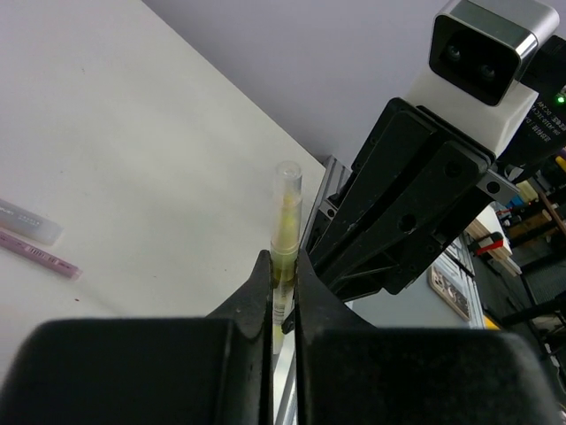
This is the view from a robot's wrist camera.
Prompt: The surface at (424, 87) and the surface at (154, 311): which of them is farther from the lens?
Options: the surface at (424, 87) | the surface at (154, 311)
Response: the surface at (154, 311)

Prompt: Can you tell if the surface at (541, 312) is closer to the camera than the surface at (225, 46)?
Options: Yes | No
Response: No

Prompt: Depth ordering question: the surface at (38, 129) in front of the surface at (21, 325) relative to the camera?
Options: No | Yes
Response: No

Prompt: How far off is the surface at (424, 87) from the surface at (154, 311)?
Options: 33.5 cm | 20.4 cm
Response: 33.5 cm

